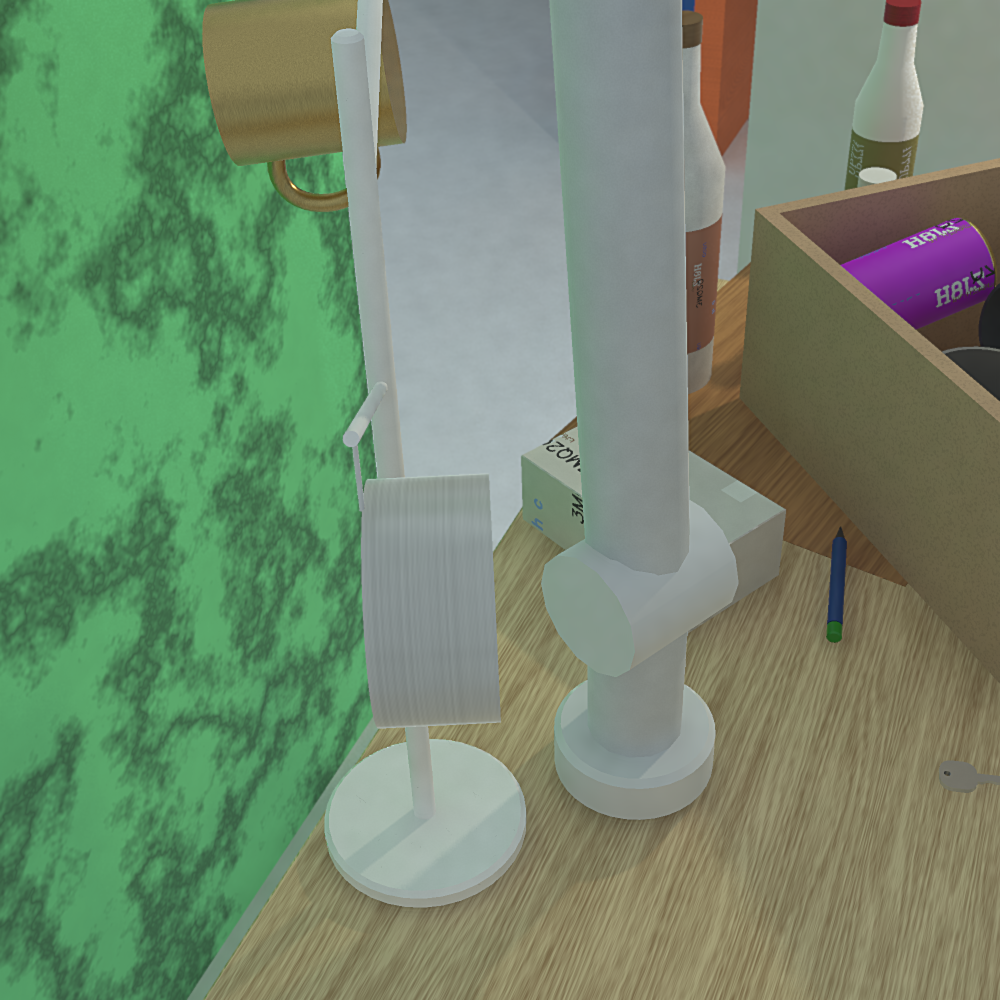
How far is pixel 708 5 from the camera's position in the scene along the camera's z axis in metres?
2.85

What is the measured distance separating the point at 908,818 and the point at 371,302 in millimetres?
453

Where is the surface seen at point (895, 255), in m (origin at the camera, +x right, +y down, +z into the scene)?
(0.288, -0.178, 1.044)

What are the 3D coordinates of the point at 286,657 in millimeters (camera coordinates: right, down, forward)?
(-233, 172, 1561)

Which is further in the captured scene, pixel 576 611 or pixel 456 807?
pixel 456 807

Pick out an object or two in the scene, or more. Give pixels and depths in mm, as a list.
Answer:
- can (930, 272): 1037 mm
- mug (290, 86): 704 mm

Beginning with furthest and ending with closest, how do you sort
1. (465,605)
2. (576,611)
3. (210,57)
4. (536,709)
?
1. (536,709)
2. (576,611)
3. (210,57)
4. (465,605)

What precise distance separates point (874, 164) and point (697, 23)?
349 millimetres

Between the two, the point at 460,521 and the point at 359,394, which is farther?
the point at 359,394

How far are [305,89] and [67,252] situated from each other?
43.0 centimetres

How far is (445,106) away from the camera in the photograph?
3.37m

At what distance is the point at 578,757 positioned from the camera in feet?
2.72

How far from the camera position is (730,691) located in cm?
91.6

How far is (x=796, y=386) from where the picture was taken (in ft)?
3.53

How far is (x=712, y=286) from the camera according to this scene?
1.14m

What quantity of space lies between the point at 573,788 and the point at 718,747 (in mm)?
99

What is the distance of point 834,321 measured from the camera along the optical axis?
1.00 metres

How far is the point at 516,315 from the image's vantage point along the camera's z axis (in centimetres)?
260.4
